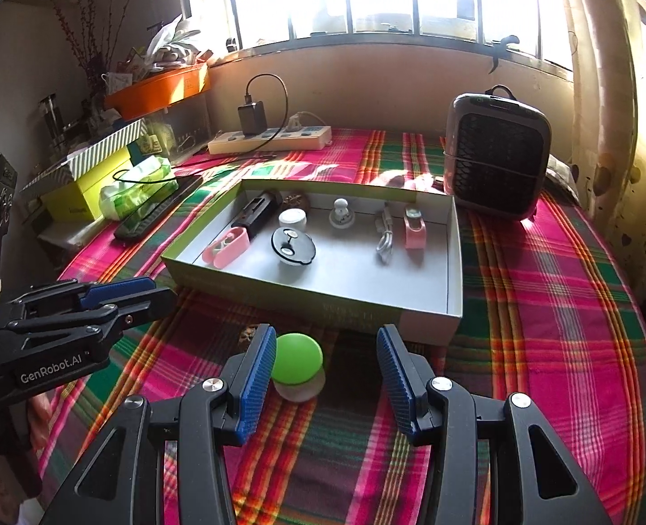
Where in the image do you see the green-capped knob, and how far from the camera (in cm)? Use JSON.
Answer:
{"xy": [296, 357], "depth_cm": 14.7}

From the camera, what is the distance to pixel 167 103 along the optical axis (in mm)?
455

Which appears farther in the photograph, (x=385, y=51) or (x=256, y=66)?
(x=256, y=66)

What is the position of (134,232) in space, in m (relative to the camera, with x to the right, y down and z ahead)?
(-0.263, -0.042, 0.319)

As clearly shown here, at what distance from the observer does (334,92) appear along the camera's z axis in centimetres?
52.9

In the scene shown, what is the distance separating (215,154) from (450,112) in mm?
468

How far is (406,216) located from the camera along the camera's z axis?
0.245 m

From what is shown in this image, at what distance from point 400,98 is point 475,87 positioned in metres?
0.166

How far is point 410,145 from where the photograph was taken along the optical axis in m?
0.454

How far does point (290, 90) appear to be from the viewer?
0.552m

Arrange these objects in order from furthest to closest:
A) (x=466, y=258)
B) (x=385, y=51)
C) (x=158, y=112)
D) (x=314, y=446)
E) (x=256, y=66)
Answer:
(x=256, y=66), (x=158, y=112), (x=385, y=51), (x=466, y=258), (x=314, y=446)

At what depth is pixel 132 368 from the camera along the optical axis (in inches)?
6.86

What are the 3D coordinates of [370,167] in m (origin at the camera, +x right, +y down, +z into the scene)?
(0.069, -0.140, 0.387)

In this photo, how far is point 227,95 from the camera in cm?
59.1

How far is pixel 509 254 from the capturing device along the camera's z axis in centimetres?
22.8

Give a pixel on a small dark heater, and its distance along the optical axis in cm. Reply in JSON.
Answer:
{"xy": [497, 158], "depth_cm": 22.4}

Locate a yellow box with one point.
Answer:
[86, 189]

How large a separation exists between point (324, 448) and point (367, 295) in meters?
0.118

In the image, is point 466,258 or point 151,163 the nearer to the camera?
point 466,258
